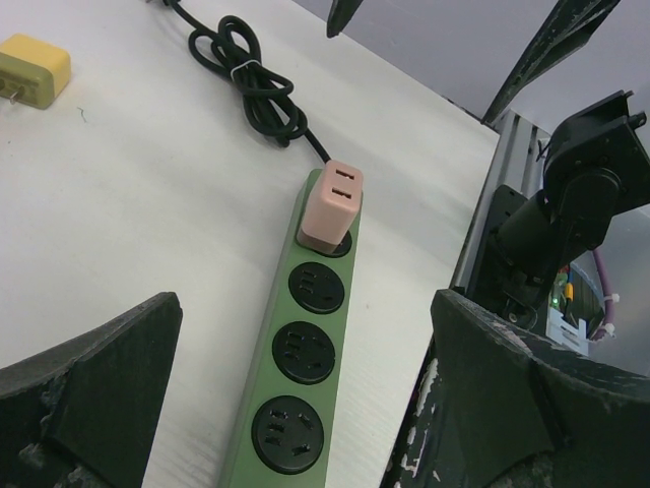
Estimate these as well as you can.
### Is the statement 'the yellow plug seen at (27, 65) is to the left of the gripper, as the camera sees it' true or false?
true

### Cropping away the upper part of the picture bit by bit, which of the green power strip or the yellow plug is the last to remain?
the green power strip

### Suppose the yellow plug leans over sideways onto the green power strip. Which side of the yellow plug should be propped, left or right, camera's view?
right

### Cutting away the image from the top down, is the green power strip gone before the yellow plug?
no

